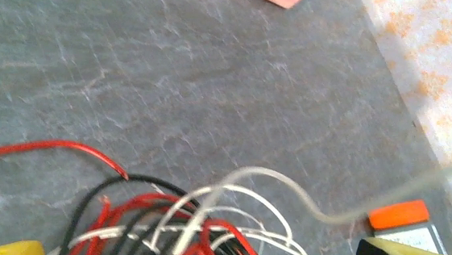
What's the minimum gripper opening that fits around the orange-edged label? ~0.8 in.
